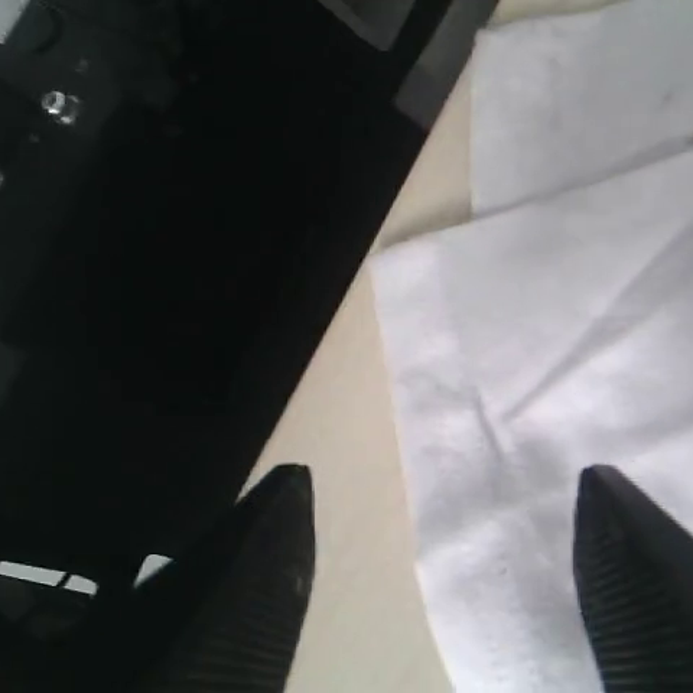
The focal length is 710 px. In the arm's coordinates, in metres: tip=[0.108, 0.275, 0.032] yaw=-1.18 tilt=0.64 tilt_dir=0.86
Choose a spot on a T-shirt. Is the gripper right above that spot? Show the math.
T-shirt: at (661, 319)
Spot straight below the gripper: (500, 498)
Gap right in the picture ≈ 0.037 m
Gap up in the picture ≈ 0.041 m
Picture right, in the arm's axes = (cos(yaw), sin(yaw)) = (cos(-1.18), sin(-1.18)) = (0.381, -0.925)
Picture up, in the arm's axes = (-sin(yaw), cos(yaw)) = (0.925, 0.381)
Move = gap right × picture right + gap up × picture up = 0.037 × (0.381, -0.925) + 0.041 × (0.925, 0.381) = (0.052, -0.019) m
New position = tip + move = (0.108, 0.275) + (0.052, -0.019) = (0.160, 0.256) m
Distance to move = √(0.052² + (-0.019)²) = 0.055 m
Lined up (within 0.02 m)? 0.055 ≥ 0.02, so no
